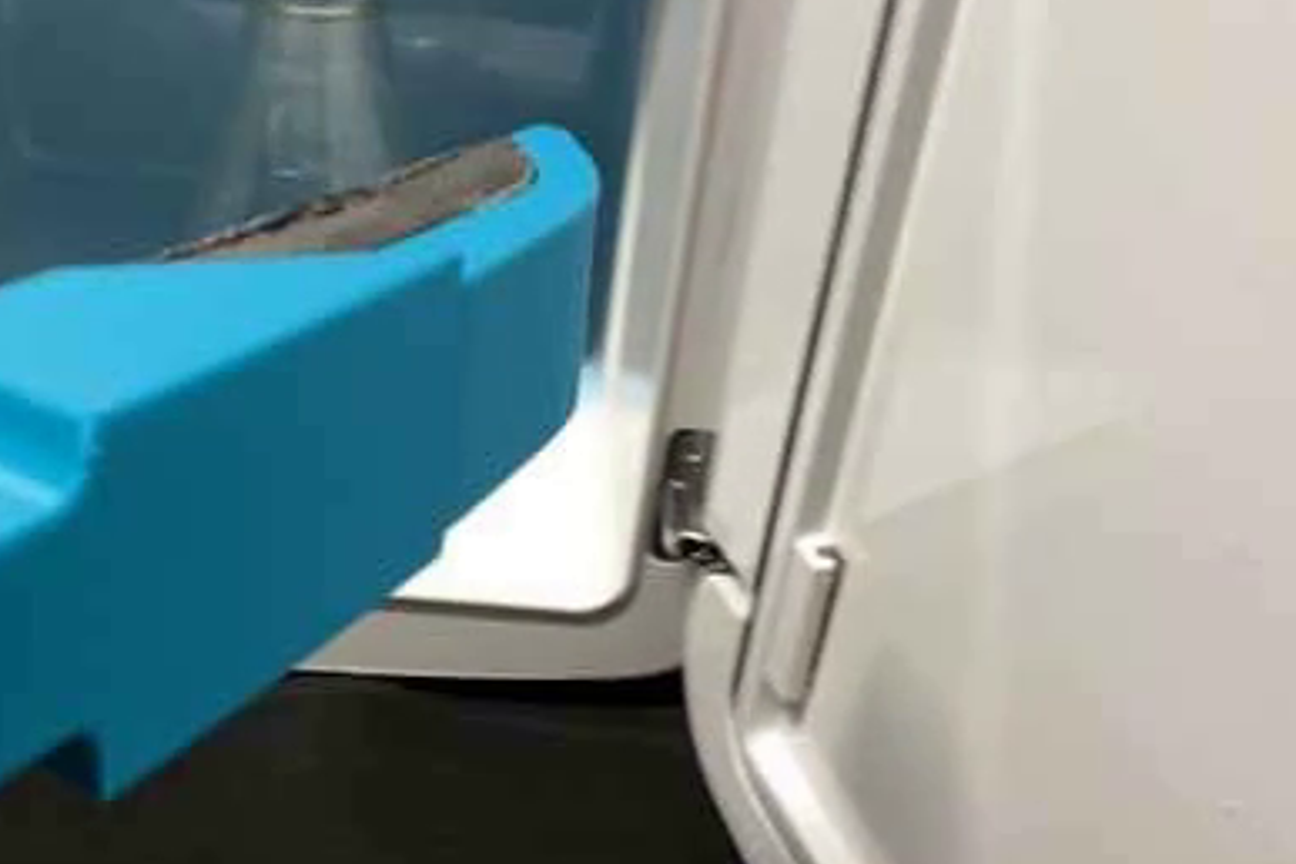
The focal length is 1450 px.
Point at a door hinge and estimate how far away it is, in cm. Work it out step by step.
Position in the image: (688, 470)
Edge pixels: (691, 430), (691, 564)
Apparent size = 564 - 430 = 134 px
Physical size ~ 2.8 cm
Depth = focal length * physical size / apparent size = 1450 * 2.8 / 134 = 30.3 cm
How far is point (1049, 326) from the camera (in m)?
0.20
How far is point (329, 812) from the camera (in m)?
0.31
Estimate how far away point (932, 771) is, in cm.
24.3
